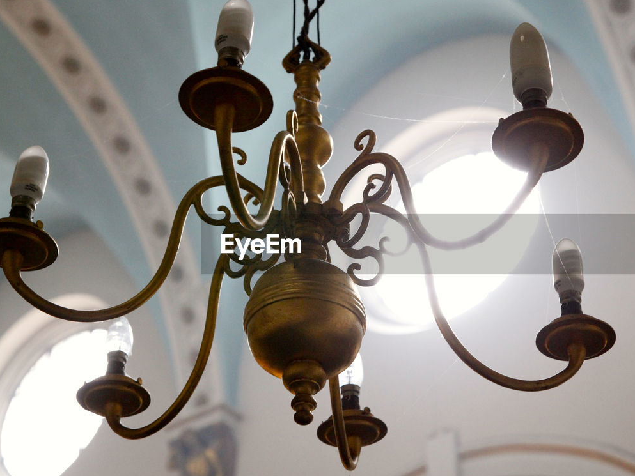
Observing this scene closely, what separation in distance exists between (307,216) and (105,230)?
163 inches

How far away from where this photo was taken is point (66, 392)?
271 inches

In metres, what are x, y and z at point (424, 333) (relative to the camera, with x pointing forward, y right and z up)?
(5.07, 0.63, -0.56)

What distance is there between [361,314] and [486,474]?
266 centimetres

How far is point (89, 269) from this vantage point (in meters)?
7.33

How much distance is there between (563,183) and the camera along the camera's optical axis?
4.95 metres

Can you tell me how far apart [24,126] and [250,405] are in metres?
2.56

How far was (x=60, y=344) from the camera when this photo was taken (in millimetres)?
7120

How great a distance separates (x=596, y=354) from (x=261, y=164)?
4059 millimetres

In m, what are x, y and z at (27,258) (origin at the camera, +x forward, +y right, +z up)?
(2.09, -0.70, -0.05)

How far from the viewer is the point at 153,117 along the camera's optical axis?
5.75 metres

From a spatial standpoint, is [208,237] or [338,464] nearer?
[338,464]

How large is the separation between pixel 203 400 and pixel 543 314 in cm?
226

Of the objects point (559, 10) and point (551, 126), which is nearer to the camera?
point (551, 126)

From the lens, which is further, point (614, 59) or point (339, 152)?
point (339, 152)

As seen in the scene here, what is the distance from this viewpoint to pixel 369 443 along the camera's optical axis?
2505mm

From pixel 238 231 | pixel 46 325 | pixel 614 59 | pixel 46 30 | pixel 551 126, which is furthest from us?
pixel 46 325

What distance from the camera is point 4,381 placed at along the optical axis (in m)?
7.26

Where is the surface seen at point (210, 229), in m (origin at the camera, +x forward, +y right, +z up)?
(5.83, -0.72, 0.06)

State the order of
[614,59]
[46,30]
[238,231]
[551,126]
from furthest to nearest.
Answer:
1. [46,30]
2. [614,59]
3. [238,231]
4. [551,126]

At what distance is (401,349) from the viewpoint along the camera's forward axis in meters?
5.09

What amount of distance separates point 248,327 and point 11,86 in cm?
463

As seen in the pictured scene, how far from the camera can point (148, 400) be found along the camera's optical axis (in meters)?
2.36
